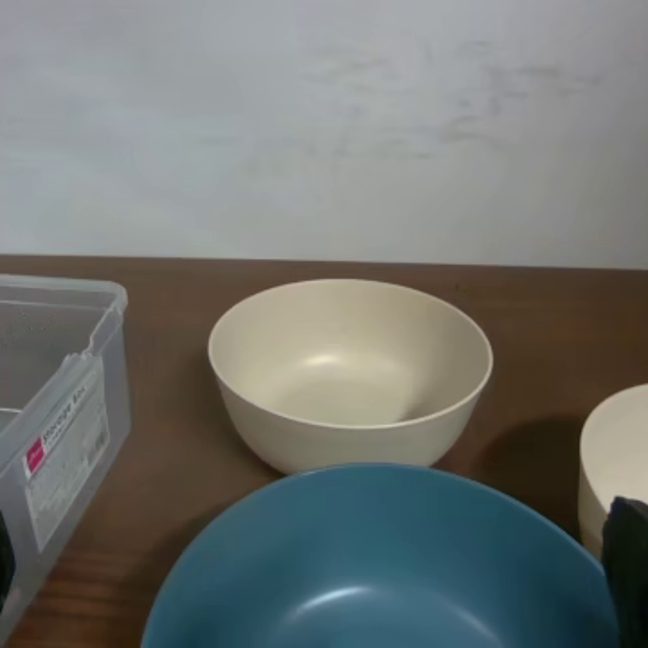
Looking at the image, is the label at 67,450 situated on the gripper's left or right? left
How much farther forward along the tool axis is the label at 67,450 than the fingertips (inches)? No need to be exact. 6
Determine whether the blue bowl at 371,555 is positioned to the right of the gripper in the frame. Yes
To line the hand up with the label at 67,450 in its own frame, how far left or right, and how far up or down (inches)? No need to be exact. left 4; down 4
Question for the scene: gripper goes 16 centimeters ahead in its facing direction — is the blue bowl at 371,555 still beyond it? No
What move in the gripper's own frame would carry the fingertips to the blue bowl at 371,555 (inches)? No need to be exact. right 1; down 5; forward 5
